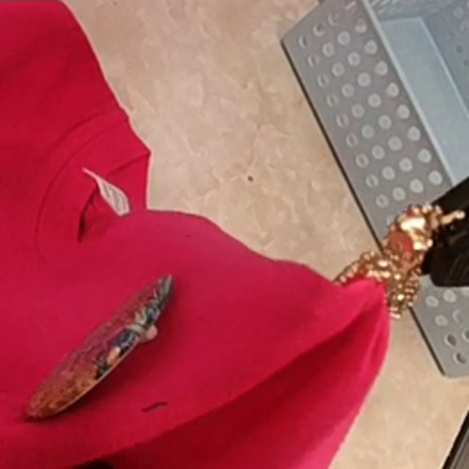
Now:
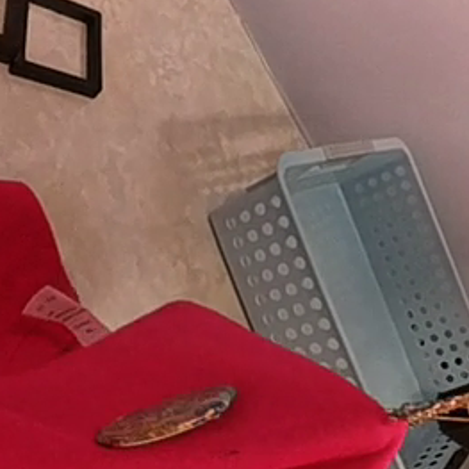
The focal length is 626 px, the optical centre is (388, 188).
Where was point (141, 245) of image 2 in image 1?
[206, 65]
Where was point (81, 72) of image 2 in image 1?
out of view
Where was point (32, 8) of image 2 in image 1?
out of view
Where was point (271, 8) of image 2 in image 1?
out of view
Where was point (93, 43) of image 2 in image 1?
out of view
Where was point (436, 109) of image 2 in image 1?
out of view
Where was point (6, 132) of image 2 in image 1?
out of view
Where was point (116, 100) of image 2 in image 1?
out of view
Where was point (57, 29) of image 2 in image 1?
out of view
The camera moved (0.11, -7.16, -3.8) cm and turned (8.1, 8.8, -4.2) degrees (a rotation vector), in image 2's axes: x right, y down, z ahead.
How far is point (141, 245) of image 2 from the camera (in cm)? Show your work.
Same point in image 1: (206, 65)
Lens distortion: too large to triangulate
Depth by eye ~ 39.3 cm
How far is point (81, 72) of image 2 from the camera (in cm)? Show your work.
Same point in image 1: out of view, so can't triangulate
Depth by eye ~ 39.4 cm
